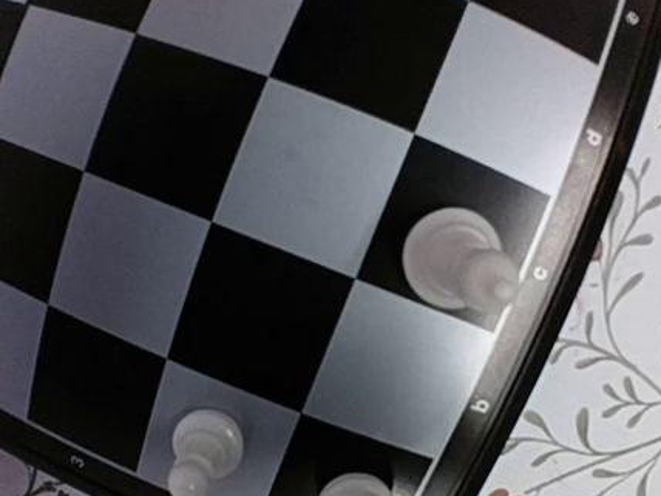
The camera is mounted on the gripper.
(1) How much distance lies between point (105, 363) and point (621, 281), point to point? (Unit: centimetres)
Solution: Looks like 12.8 centimetres.
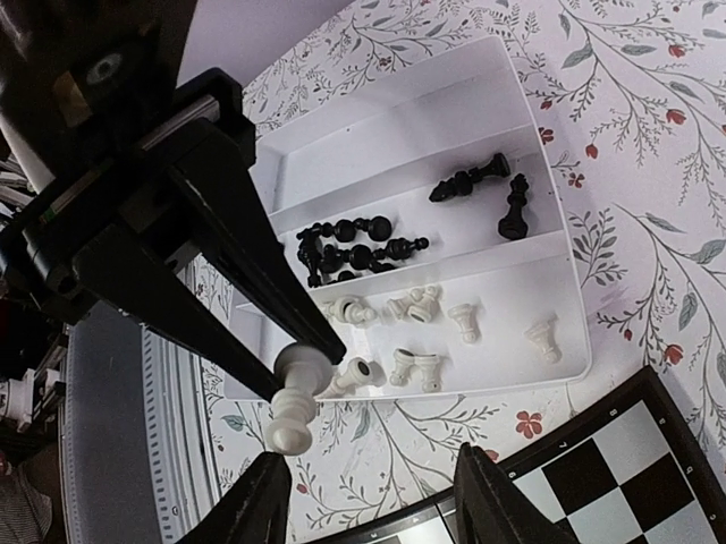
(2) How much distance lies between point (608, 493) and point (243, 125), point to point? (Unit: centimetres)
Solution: Looks like 23.9 centimetres.
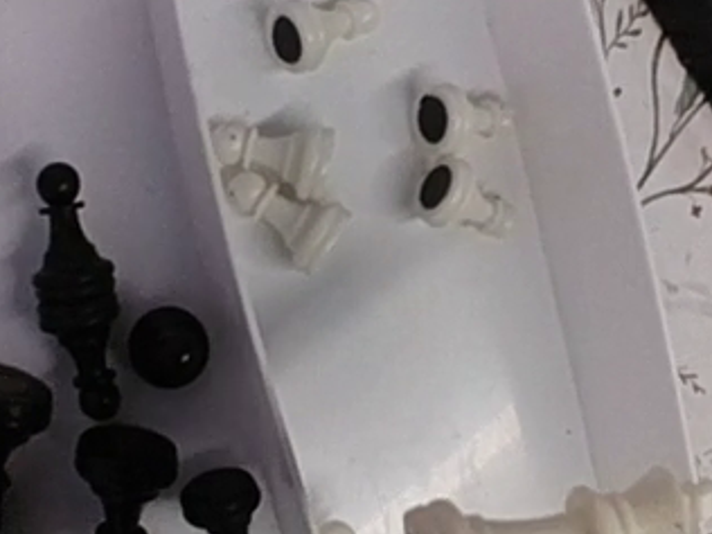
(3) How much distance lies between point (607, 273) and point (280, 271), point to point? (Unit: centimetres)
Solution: Looks like 7.1 centimetres.
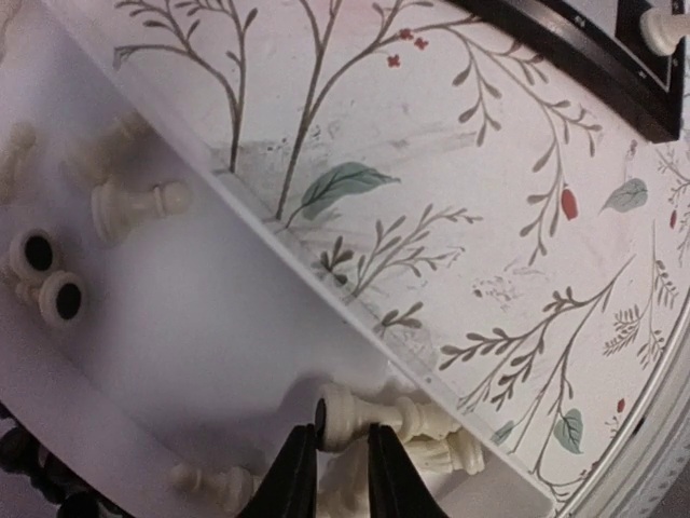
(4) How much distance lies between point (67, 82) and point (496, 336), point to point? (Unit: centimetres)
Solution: Looks like 15.3 centimetres.
